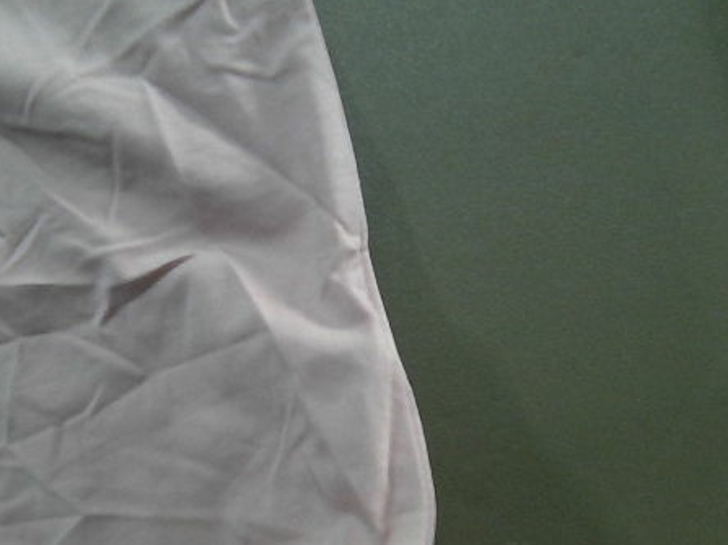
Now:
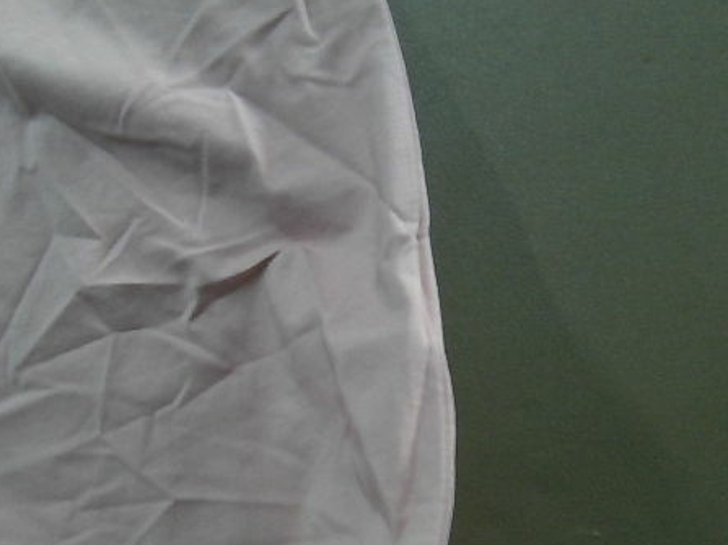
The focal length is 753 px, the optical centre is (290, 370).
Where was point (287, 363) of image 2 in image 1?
[204, 370]
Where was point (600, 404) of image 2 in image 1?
[529, 413]
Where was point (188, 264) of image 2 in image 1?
[98, 264]
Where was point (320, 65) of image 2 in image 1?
[240, 56]
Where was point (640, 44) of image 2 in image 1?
[572, 37]
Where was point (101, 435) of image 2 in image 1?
[7, 446]
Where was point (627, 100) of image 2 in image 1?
[558, 95]
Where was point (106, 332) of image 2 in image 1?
[12, 336]
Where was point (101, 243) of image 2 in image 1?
[6, 240]
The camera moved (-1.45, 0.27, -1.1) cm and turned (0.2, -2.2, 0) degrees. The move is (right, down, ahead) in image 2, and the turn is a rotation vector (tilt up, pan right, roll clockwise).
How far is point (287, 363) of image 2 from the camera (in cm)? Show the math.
Same point in image 1: (204, 370)
Lens distortion: small
Corrected for the turn = (204, 370) rotated by (-0.2, 2.2, 0) degrees = (233, 373)
Shift in x = 233 - 287 = -54 px
Pixels from centre = 233 - 290 = -57 px
Depth = (focal length * move right - pixels from centre * move ahead) / shift = (753 * (-1.45) - (-57) * (-1.1)) / (-54) = (-1091.85 - 62.7) / (-54) = -1154.55 / (-54) = 21.4 cm
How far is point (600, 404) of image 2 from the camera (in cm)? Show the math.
Same point in image 1: (529, 413)
Lens distortion: small
Corrected for the turn = (529, 413) rotated by (-0.2, 2.2, 0) degrees = (561, 416)
Shift in x = 561 - 600 = -39 px
Pixels from centre = 561 - 290 = 271 px
Depth = (focal length * move right - pixels from centre * move ahead) / shift = (753 * (-1.45) - 271 * (-1.1)) / (-39) = (-1091.85 - (-298.1)) / (-39) = -793.75 / (-39) = 20.4 cm
